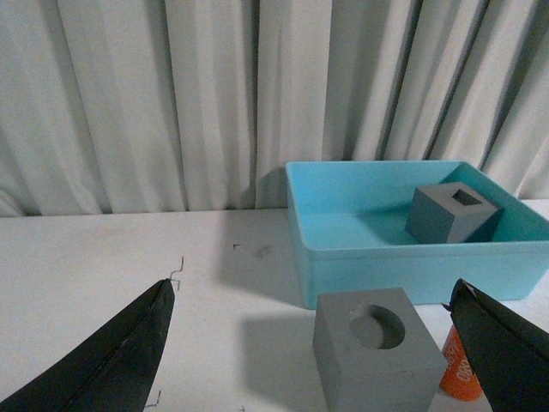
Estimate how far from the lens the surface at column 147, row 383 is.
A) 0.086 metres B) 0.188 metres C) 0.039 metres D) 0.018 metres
A) 0.086 metres
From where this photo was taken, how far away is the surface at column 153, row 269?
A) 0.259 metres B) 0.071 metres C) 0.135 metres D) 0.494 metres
D) 0.494 metres
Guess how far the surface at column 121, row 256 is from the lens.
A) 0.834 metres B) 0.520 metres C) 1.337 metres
B) 0.520 metres
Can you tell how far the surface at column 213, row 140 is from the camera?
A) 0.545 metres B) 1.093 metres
A) 0.545 metres
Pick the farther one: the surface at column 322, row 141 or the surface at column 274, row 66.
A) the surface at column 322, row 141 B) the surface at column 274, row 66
A) the surface at column 322, row 141
